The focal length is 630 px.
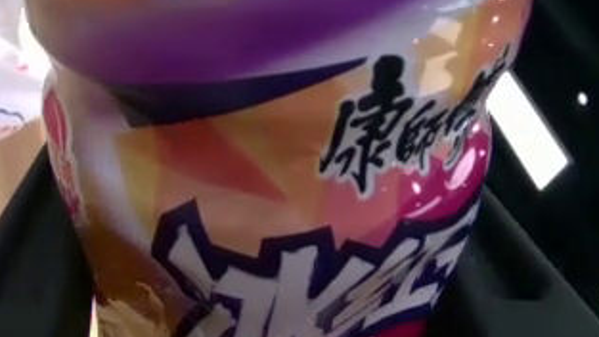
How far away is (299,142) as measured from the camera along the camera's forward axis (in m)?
0.07

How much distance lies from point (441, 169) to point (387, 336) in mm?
25

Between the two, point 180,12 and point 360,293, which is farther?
point 360,293

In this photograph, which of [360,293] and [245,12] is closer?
[245,12]

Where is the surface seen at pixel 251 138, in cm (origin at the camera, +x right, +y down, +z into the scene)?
(-0.5, -0.3, 6.6)

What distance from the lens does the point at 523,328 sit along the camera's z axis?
0.08m

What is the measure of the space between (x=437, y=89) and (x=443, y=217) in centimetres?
1.8

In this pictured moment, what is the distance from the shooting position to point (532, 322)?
83 millimetres

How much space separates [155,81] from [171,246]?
21mm

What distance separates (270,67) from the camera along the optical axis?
2.45 inches

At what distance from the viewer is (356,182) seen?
7.1cm

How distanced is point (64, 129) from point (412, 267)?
0.153ft

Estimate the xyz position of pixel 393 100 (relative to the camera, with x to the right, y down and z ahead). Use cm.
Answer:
(0.9, -0.7, 6.8)

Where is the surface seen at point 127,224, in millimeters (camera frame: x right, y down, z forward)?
(-21, 7, 75)

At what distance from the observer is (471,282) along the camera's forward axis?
0.09 metres

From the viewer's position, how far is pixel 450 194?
0.259 feet

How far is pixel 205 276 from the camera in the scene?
7.5 cm

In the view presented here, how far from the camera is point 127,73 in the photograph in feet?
0.21

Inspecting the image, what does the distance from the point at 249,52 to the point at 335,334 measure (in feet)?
0.13
